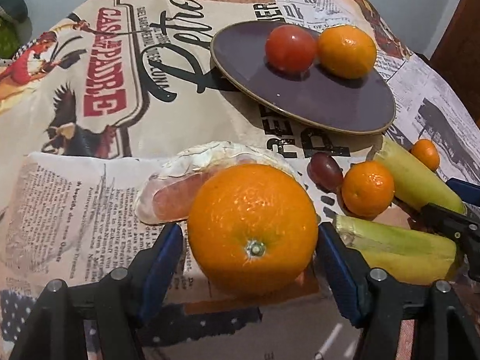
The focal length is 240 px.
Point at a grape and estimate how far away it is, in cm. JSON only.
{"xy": [323, 168], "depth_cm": 16.0}
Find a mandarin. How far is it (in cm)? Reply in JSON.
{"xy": [347, 51], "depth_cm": 20.7}
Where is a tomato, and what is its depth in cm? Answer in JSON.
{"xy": [290, 48], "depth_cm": 19.3}
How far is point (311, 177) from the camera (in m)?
0.168
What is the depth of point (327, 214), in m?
0.151
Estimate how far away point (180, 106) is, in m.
0.180
